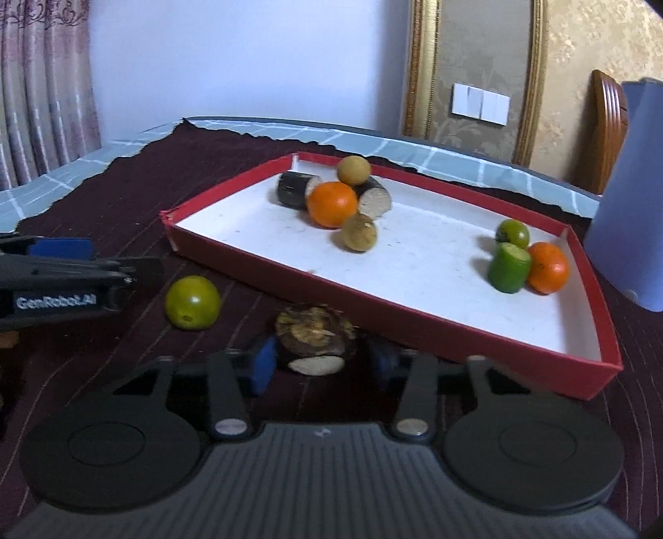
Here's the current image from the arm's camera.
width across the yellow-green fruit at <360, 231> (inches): 1.1
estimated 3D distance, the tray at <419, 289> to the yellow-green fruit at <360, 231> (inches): 2.4
